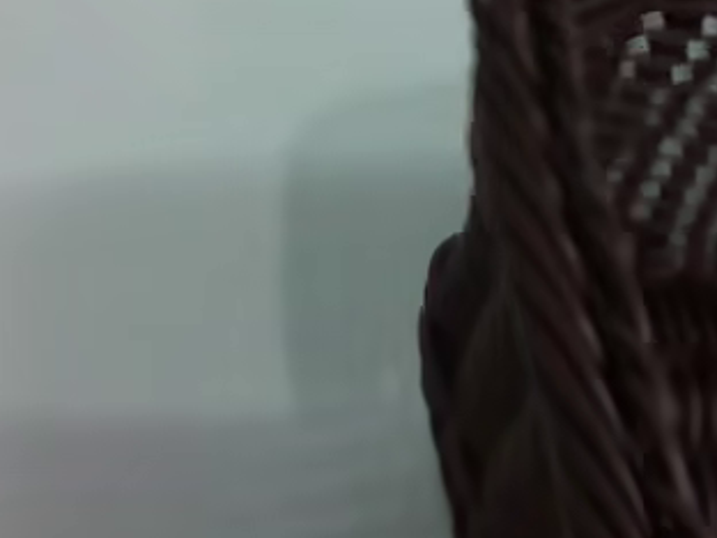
Depth to the point at (217, 460), please. Roughly is fine. Spell it out. thirty-three centimetres
Distance between the point at (368, 281) and the point at (74, 258) please
Roughly is fine. Spell it out. seven centimetres
Can you tell how far the point at (3, 380) is from the camera? Roughly is fine. Spell it out. thirty-three centimetres
At what distance from the camera does the point at (368, 281) appear? Roughly is fine. Spell it out. thirty-five centimetres
Work out how far the point at (366, 5) is from the camera's viewpoint. Roughly is fine. Spell it out. forty centimetres
How far is the point at (279, 205) from me, looking through this camera? Roughly is fine. Spell it out. thirty-six centimetres
camera to the point at (74, 258) distance pls
Roughly is fine. Spell it out. thirty-five centimetres
